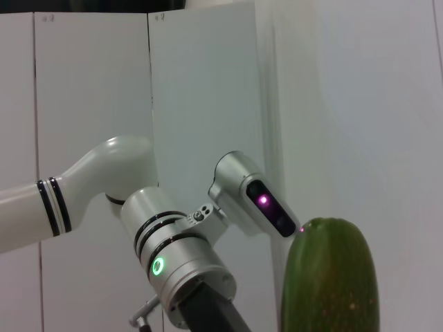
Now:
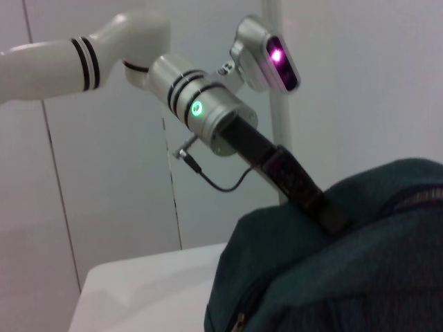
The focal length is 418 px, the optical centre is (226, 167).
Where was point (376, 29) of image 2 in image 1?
[377, 194]
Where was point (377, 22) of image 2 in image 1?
[378, 187]
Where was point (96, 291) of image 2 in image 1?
out of view
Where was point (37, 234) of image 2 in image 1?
out of view
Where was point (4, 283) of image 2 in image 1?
out of view
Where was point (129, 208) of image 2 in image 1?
out of view
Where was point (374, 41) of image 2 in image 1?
[376, 206]
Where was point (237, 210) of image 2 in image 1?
out of view
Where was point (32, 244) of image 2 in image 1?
out of view
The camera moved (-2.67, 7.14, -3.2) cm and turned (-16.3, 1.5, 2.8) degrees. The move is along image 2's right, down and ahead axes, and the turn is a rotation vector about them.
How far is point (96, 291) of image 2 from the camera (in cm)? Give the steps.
In image 1: out of view, so can't triangulate
Depth ≈ 60.3 cm
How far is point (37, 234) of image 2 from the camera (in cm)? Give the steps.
In image 1: out of view, so can't triangulate
Depth ≈ 150.6 cm
